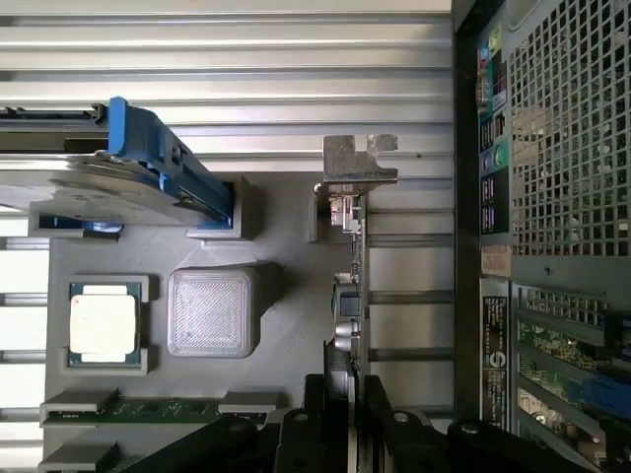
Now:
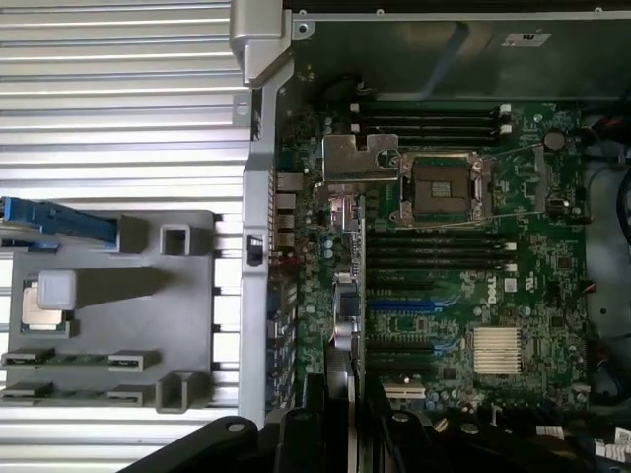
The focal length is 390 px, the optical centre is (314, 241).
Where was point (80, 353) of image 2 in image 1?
[162, 397]
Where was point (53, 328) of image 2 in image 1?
[122, 360]
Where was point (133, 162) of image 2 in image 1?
[236, 98]
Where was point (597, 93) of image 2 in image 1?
out of view
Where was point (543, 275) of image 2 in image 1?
out of view
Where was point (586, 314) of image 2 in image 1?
out of view
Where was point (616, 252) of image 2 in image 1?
out of view
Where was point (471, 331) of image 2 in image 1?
out of view
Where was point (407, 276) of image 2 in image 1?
out of view
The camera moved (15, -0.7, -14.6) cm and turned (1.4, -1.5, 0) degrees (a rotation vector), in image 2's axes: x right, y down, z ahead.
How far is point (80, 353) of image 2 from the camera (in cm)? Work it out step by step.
In image 1: (162, 397)
Lens distortion: small
With the camera's turn undone = (162, 397) rotated by (-1.4, 1.5, 0) degrees = (172, 407)
Disparity in x = 172 - 80 = 92 px
Pixels from centre = 172 - 314 = -142 px
Depth = (focal length * move right - pixels from centre * move ahead) / disparity = (390 * 15 - (-142) * (-14.6)) / 92 = (5850 - 2073.2) / 92 = 3776.8 / 92 = 41.1 cm
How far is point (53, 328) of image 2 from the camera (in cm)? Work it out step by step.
In image 1: (122, 360)
Lens distortion: small
With the camera's turn undone = (122, 360) rotated by (-1.4, 1.5, 0) degrees = (133, 369)
Disparity in x = 133 - 53 = 80 px
Pixels from centre = 133 - 314 = -181 px
Depth = (focal length * move right - pixels from centre * move ahead) / disparity = (390 * 15 - (-181) * (-14.6)) / 80 = (5850 - 2642.6) / 80 = 3207.4 / 80 = 40.1 cm
